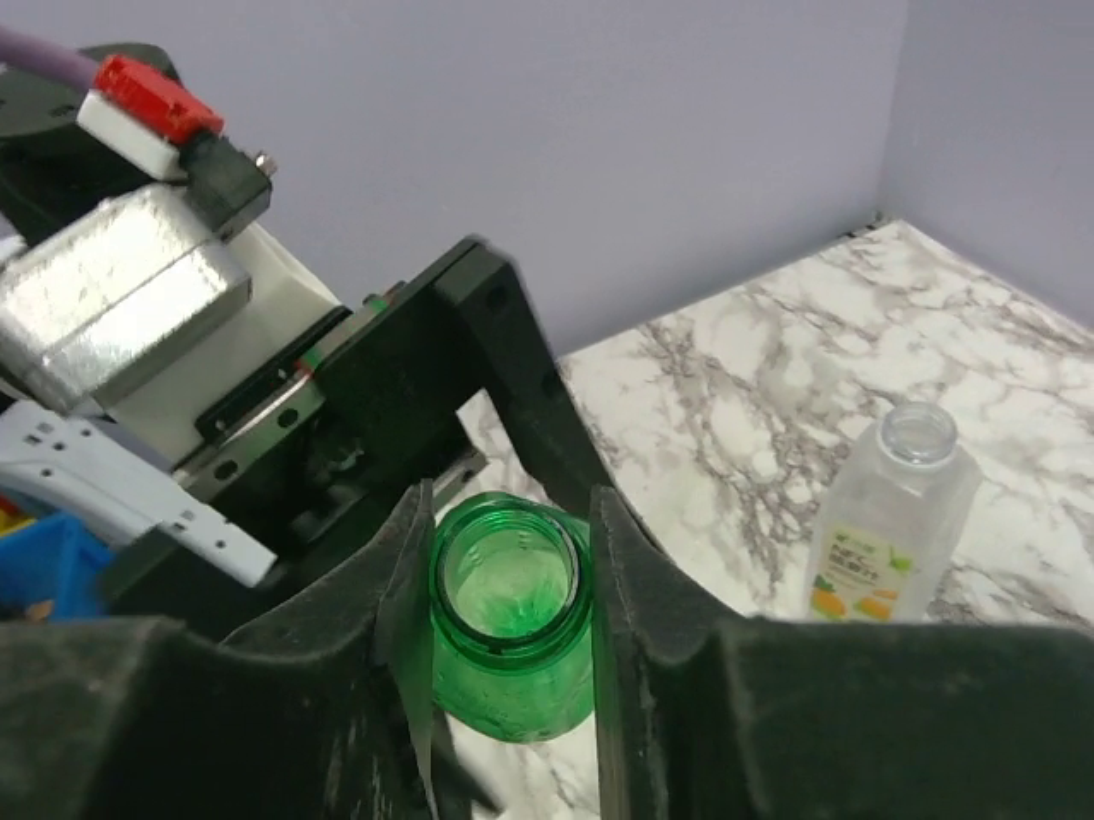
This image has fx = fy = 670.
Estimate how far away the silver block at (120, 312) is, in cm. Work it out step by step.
Physical span ~ 3.4 cm
Endpoints: (65, 230), (161, 372)
Span in pixels = sqrt((161 - 65)**2 + (372 - 230)**2) = 171 px
Distance = focal length * physical span / span in pixels = 670 * 3.4 / 171 = 13.3 cm
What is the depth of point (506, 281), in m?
0.182
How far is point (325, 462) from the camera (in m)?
0.199
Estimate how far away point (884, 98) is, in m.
0.779
